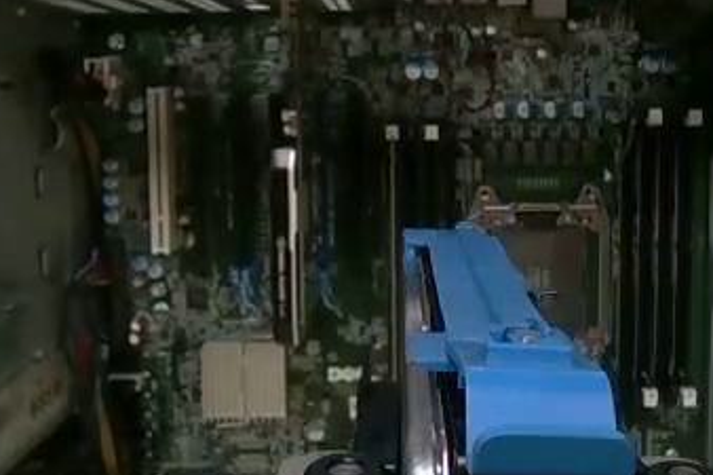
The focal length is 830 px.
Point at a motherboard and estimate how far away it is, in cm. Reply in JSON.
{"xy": [408, 119], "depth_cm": 43.4}
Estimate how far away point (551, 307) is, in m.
0.444
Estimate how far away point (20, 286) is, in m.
0.361
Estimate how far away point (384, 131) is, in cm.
43.4
